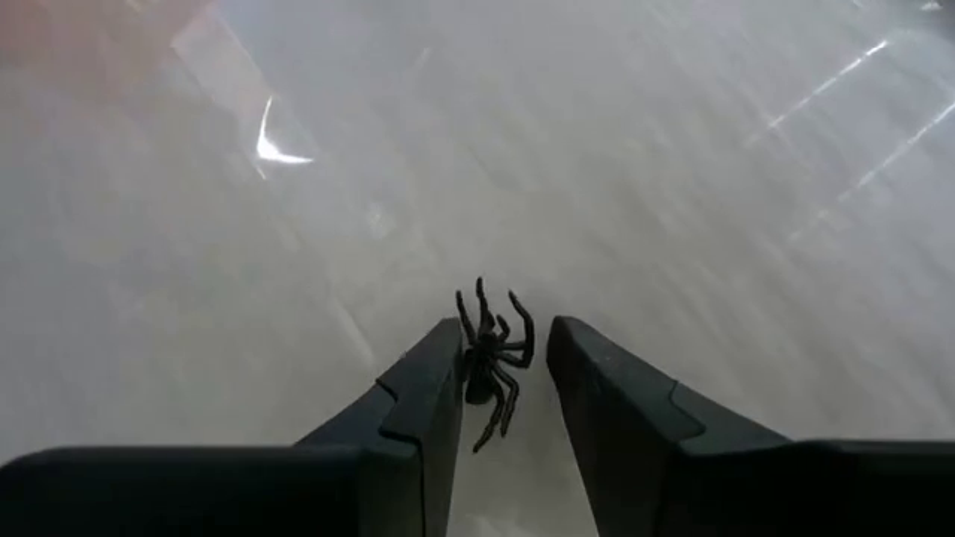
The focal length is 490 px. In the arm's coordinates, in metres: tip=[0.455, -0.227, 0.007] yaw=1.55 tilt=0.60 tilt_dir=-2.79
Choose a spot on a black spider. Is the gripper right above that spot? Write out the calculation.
Black spider: at (493, 352)
Where the gripper would land: (520, 350)
Offset right in the image ≈ -0.006 m
Offset up in the image ≈ 0.000 m
Image right, in the arm's axes = (cos(yaw), sin(yaw)) = (cos(1.55), sin(1.55)) = (0.021, 1.000)
Image up, in the arm's axes = (-sin(yaw), cos(yaw)) = (-1.000, 0.021)
Move = offset right × image right + offset up × image up = -0.006 × (0.021, 1.000) + 0.000 × (-1.000, 0.021) = (0.000, -0.006) m
Target = tip + move = (0.455, -0.227) + (0.000, -0.006) = (0.455, -0.233) m
Length of the move = √(0.000² + (-0.006)²) = 0.006 m
Lined up (within 0.02 m)? 0.006 < 0.02, so yes
